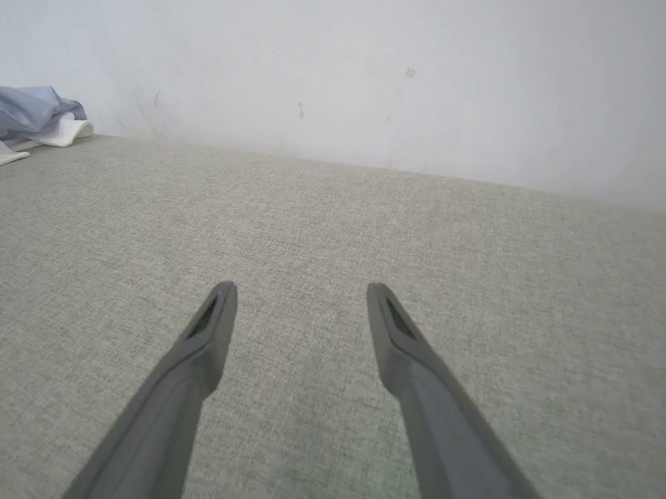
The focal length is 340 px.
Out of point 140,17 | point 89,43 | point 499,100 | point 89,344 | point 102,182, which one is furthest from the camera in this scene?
point 89,43

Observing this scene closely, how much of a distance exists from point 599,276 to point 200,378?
193 mm

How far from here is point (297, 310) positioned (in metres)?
0.154

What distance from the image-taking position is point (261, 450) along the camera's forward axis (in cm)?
10.9

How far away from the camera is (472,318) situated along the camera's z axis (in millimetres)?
154

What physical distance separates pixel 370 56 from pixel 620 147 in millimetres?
254

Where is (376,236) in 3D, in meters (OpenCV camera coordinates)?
(0.024, -0.007, 0.200)

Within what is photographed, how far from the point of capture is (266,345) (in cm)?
13.9

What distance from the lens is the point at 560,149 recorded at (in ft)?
1.161

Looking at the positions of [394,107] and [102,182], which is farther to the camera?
[394,107]

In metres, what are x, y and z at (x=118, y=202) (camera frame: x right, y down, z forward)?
(-0.150, -0.033, 0.226)

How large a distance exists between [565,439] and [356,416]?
6.8 cm

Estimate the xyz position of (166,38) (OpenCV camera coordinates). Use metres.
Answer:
(-0.207, -0.264, 0.404)

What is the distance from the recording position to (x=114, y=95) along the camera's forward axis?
491 millimetres

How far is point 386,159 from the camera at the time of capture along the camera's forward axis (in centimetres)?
42.0

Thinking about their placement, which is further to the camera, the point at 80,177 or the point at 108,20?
the point at 108,20

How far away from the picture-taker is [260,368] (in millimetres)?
131

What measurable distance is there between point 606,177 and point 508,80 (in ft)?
0.464

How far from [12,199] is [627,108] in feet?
1.681

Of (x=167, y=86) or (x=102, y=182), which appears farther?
(x=167, y=86)

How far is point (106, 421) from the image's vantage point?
11.3 centimetres

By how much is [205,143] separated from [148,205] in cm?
30.8

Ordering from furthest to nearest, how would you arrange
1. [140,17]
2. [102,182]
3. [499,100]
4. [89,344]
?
[140,17] > [499,100] > [102,182] > [89,344]
